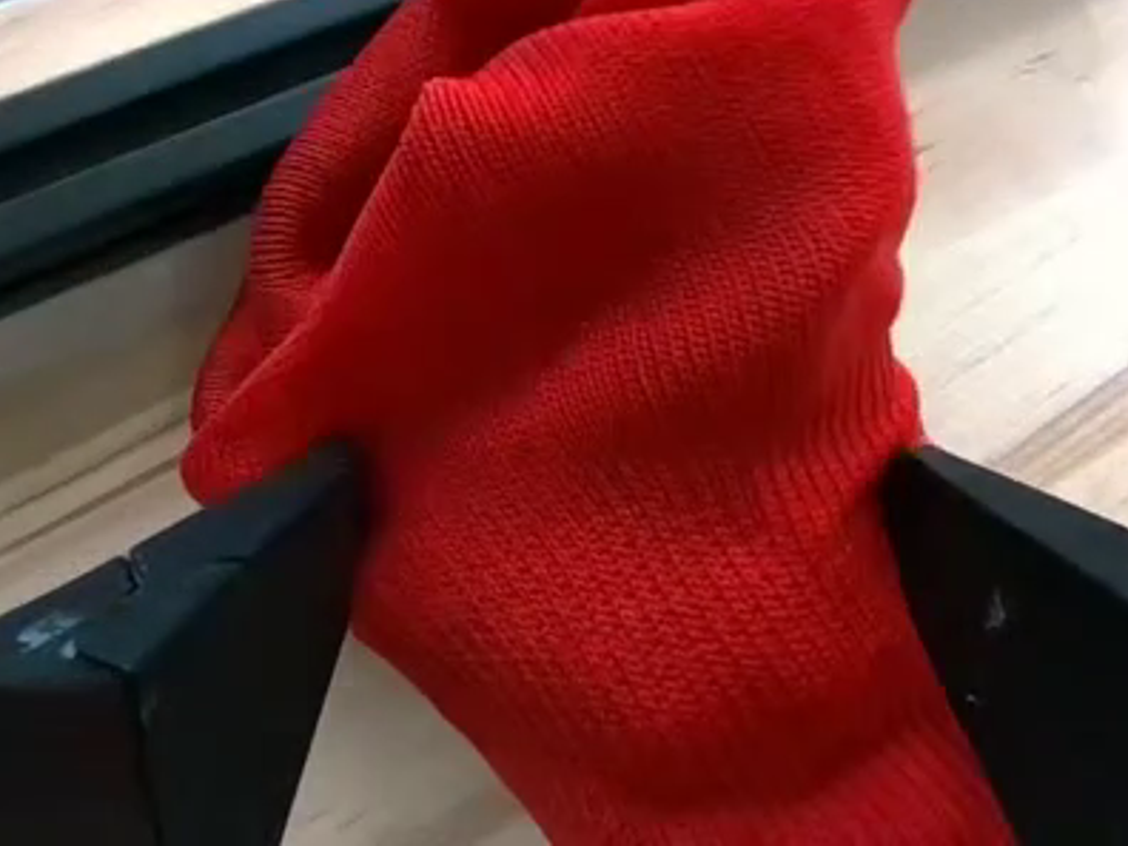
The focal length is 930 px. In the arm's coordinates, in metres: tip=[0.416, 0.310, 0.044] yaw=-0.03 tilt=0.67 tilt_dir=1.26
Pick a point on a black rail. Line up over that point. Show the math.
Black rail: pixel (52, 178)
Where the gripper would land: (626, 501)
Error right in the picture ≈ -0.070 m
Error up in the picture ≈ 0.037 m
Picture right, in the arm's axes = (cos(yaw), sin(yaw)) = (cos(-0.03), sin(-0.03)) = (1.000, -0.030)
Picture up, in the arm's axes = (-sin(yaw), cos(yaw)) = (0.030, 1.000)
Move = error right × picture right + error up × picture up = -0.070 × (1.000, -0.030) + 0.037 × (0.030, 1.000) = (-0.069, 0.039) m
Goal = tip + move = (0.416, 0.310) + (-0.069, 0.039) = (0.347, 0.349) m
Distance to move = √((-0.069)² + 0.039²) = 0.079 m
Already lined up (within 0.02 m)? 0.079 ≥ 0.02, so no
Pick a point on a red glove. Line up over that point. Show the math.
Red glove: pixel (608, 363)
Where the gripper would land: (626, 501)
Error right in the picture ≈ -0.008 m
Error up in the picture ≈ 0.011 m
Picture right, in the arm's axes = (cos(yaw), sin(yaw)) = (cos(-0.03), sin(-0.03)) = (1.000, -0.030)
Picture up, in the arm's axes = (-sin(yaw), cos(yaw)) = (0.030, 1.000)
Move = error right × picture right + error up × picture up = -0.008 × (1.000, -0.030) + 0.011 × (0.030, 1.000) = (-0.008, 0.011) m
Goal = tip + move = (0.416, 0.310) + (-0.008, 0.011) = (0.408, 0.321) m
Distance to move = √((-0.008)² + 0.011²) = 0.014 m
Already lined up (within 0.02 m)? 0.014 < 0.02, so yes
